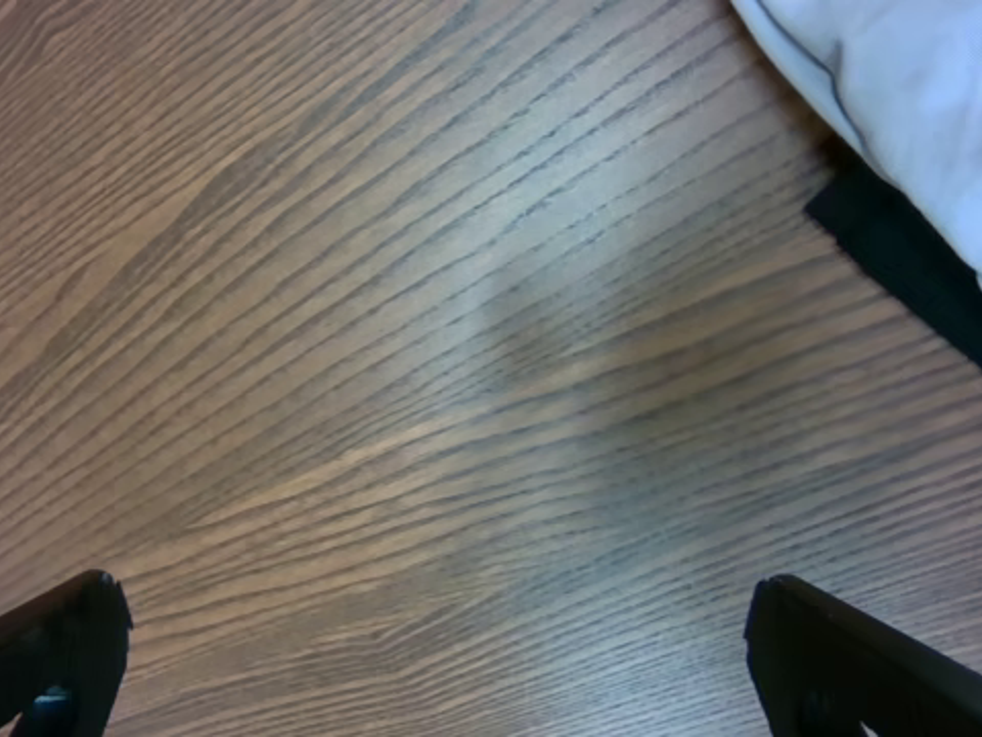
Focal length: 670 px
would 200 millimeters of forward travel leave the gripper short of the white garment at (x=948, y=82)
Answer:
No.
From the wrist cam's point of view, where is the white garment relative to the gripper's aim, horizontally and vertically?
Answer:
119 millimeters right, then 67 millimeters up.
